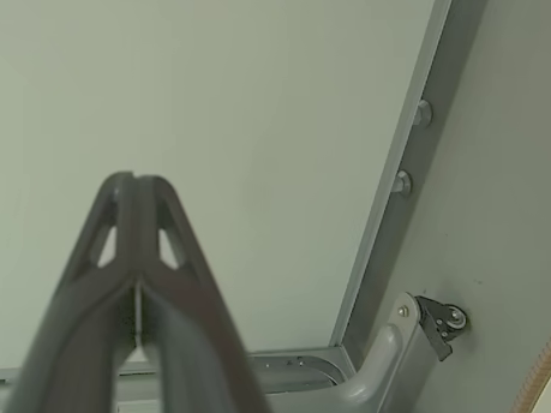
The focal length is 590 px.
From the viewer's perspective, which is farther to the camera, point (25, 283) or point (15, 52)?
point (25, 283)

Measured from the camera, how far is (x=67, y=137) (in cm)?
66.7

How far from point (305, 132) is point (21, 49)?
36.2 cm

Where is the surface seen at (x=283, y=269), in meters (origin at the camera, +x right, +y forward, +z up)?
(0.009, 0.897, -0.090)

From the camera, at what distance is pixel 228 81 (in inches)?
27.12

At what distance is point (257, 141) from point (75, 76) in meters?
0.243

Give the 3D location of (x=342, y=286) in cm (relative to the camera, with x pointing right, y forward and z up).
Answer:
(9.4, 95.3, -11.7)

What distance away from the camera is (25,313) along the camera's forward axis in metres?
0.796

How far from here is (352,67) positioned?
2.384 ft

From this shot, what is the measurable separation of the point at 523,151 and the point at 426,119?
0.170 meters

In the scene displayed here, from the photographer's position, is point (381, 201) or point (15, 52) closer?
point (15, 52)

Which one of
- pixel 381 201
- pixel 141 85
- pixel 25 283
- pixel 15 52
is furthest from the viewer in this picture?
pixel 381 201

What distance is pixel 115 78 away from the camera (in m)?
0.643

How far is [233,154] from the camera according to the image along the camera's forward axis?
752 millimetres

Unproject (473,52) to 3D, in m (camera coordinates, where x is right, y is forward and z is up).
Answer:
(0.235, 0.780, 0.190)

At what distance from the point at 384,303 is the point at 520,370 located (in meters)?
0.276

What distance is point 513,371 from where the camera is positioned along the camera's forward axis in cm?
76.7

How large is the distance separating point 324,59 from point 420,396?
516mm

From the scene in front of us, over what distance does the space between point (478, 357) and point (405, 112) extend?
0.309 m

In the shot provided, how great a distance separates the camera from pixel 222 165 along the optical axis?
75.7 centimetres

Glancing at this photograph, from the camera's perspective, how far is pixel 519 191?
0.730 m

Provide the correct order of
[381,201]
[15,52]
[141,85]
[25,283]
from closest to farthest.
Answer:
[15,52]
[141,85]
[25,283]
[381,201]
